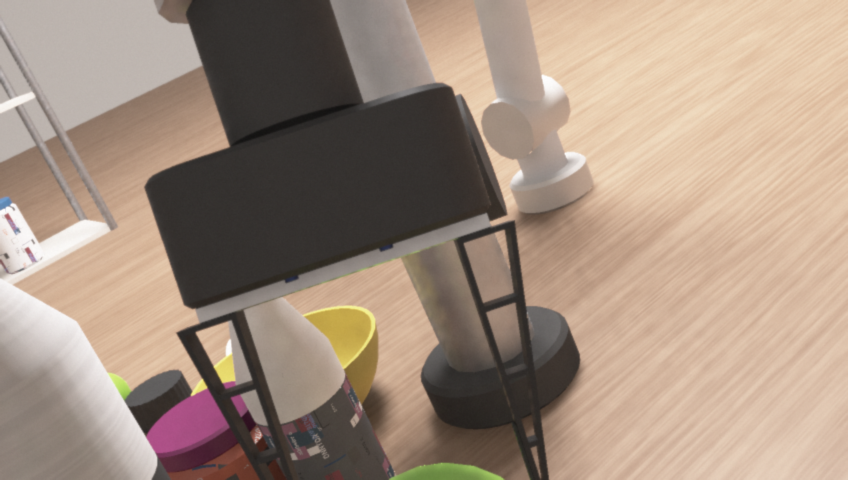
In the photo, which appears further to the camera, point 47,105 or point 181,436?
point 47,105

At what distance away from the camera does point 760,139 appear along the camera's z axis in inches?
37.13

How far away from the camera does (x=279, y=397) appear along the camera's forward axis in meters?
0.521

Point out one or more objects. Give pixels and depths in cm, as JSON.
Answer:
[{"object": "cap", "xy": [157, 397], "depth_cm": 87.5}]

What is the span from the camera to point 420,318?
34.55 inches

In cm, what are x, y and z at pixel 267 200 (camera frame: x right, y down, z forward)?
(-5.2, -1.3, 30.9)

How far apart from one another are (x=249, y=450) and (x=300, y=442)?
202mm

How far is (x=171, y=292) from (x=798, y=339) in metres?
0.916

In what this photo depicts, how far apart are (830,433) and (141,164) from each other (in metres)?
2.340

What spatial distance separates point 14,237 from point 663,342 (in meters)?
1.494

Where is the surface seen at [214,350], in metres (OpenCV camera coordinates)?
(-0.230, 0.122, 1.021)

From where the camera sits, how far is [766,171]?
0.866 metres

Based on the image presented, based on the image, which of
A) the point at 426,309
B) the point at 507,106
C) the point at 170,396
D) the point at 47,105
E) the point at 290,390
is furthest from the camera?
the point at 47,105

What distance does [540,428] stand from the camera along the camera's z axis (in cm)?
33.8

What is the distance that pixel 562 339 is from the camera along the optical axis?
26.09 inches

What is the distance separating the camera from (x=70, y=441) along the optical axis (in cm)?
40.2

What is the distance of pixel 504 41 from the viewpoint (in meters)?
0.934

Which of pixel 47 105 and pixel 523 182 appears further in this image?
pixel 47 105
